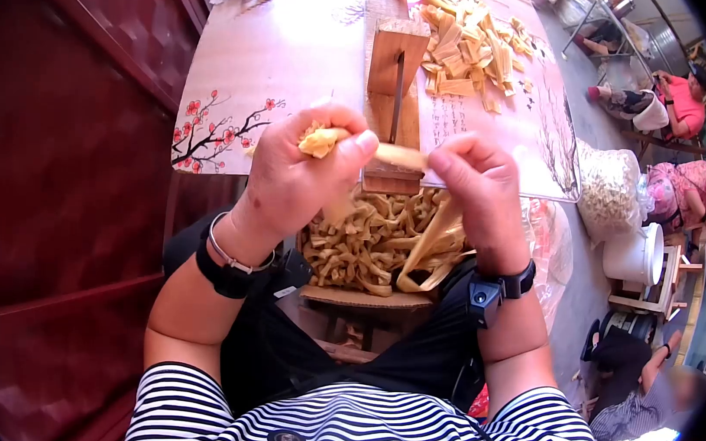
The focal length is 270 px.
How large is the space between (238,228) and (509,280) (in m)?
0.255

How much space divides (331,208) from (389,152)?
0.205ft

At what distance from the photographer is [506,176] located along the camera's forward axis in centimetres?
19.8

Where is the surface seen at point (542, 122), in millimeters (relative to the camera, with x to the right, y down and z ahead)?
(300, -148, 317)

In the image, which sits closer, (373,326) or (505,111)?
(505,111)

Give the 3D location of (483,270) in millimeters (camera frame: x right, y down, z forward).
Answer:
(130, 51, 240)

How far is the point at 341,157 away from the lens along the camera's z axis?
0.537 ft

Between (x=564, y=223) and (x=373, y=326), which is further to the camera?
(x=373, y=326)

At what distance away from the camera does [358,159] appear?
0.558 feet

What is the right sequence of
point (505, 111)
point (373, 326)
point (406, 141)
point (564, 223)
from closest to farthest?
point (406, 141)
point (505, 111)
point (564, 223)
point (373, 326)

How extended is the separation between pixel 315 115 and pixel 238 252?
116 mm

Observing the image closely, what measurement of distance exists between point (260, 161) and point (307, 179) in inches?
1.51

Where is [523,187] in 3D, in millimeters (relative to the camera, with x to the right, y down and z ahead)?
(234, -43, 307)

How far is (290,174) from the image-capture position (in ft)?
0.522

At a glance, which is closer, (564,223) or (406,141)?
(406,141)

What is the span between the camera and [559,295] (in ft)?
1.766

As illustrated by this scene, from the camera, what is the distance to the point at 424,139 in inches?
11.46

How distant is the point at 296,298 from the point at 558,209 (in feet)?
2.462

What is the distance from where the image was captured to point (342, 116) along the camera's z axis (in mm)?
167

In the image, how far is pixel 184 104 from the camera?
0.857 feet

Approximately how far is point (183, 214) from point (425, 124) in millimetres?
439

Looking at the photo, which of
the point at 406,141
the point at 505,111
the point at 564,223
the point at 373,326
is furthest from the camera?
the point at 373,326

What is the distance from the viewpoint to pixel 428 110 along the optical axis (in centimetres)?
29.1
